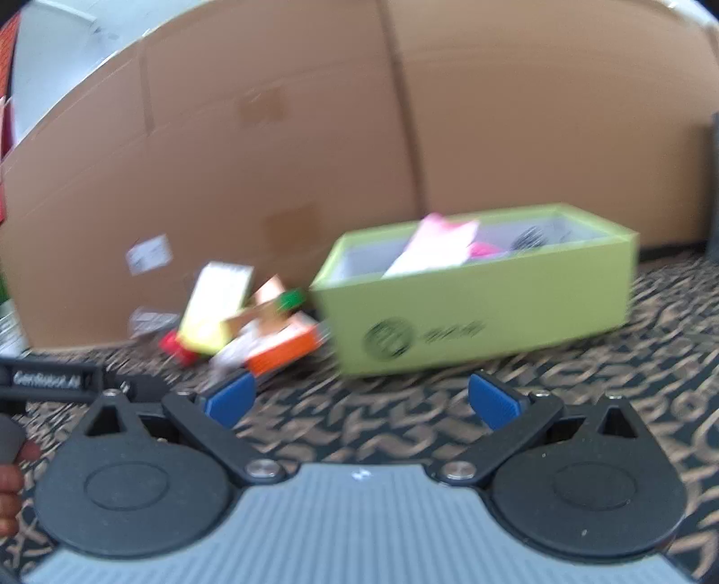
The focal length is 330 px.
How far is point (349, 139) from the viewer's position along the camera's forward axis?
33.0 centimetres

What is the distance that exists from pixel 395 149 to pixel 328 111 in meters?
0.085

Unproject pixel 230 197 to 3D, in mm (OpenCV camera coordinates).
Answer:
(-159, -118, 366)

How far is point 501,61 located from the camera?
0.896 feet

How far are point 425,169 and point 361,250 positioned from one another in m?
0.113

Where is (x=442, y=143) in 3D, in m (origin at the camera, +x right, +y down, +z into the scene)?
(0.085, -0.162, 0.321)

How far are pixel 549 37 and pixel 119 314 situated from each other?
0.717m

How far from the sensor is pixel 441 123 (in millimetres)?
314

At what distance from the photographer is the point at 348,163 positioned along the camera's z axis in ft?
1.115

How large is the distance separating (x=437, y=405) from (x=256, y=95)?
367 mm

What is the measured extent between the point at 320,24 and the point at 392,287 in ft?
1.001

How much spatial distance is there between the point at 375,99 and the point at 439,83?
2.83 inches

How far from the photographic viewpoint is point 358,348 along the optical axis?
26.5 centimetres

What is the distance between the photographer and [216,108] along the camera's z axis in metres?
0.328

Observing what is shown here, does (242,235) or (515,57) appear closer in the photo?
(515,57)

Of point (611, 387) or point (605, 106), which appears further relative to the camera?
point (605, 106)

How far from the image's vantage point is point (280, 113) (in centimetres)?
32.5

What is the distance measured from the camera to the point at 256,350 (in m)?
0.284

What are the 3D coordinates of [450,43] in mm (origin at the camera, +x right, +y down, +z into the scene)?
(93, -270, 273)

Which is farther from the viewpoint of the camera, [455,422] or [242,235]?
[242,235]

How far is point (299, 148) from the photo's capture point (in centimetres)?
33.9
